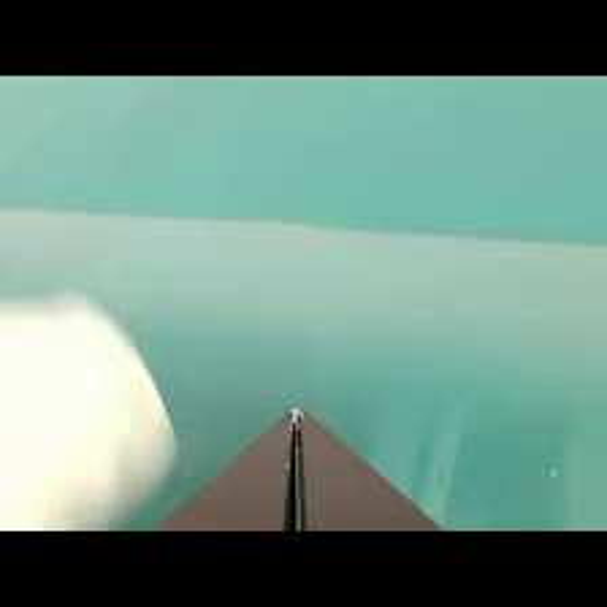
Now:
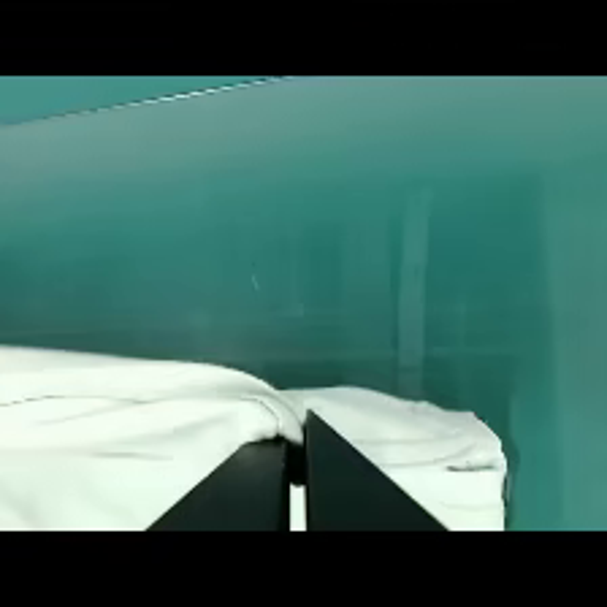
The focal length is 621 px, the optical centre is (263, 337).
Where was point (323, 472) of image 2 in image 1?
on the gripper
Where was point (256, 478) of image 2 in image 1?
on the gripper
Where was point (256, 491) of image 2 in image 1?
on the gripper
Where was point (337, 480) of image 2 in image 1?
on the gripper
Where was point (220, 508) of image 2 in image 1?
on the gripper
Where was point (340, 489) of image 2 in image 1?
on the gripper
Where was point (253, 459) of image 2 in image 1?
on the gripper
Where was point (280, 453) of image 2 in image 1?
on the gripper
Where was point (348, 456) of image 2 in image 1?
on the gripper
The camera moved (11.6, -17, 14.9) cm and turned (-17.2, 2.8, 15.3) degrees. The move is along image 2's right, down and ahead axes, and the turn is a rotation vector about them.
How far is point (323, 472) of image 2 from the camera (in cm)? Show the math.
Same point in image 1: it moves with the camera, so can't triangulate
Depth ≈ 12.7 cm
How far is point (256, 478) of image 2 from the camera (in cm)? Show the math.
Same point in image 1: it moves with the camera, so can't triangulate
Depth ≈ 12.4 cm
